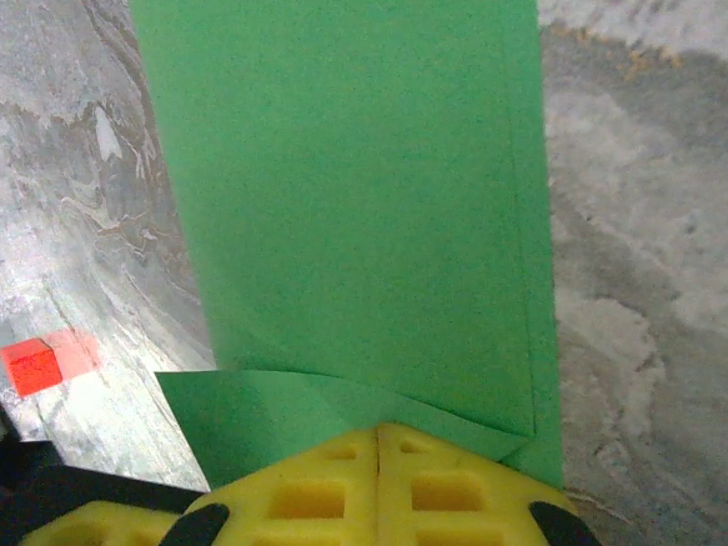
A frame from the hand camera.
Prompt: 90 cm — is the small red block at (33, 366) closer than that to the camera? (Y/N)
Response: Y.

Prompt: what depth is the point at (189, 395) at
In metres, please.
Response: 0.139 m.

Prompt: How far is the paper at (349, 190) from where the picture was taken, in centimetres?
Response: 8.1 cm.

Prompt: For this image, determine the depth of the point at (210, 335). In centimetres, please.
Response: 14.4 cm.

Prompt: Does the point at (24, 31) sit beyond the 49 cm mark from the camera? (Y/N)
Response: N.

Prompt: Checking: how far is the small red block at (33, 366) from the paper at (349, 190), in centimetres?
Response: 40.8 cm.

